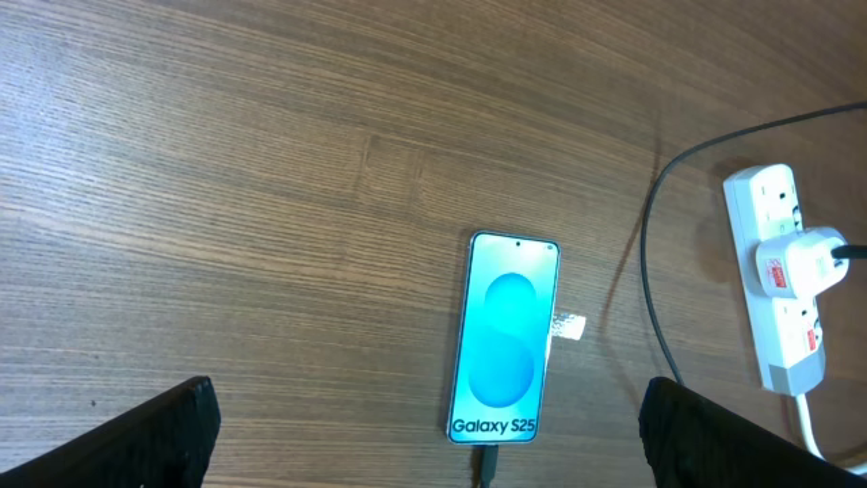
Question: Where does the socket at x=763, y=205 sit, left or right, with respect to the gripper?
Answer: Right.

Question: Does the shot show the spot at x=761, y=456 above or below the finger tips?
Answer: Below.

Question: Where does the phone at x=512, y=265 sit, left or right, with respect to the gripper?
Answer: Right.

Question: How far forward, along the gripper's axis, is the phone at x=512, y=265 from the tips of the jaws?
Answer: 20.1 centimeters.

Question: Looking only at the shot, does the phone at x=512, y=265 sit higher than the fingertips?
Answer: Yep.

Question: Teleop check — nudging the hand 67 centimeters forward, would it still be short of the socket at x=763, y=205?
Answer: Nope.

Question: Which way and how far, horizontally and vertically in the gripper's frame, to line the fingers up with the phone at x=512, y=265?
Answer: 5.5 centimeters right; 7.6 centimeters down.

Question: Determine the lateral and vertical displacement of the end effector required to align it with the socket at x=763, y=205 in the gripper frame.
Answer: 27.8 centimeters right; 5.9 centimeters down.

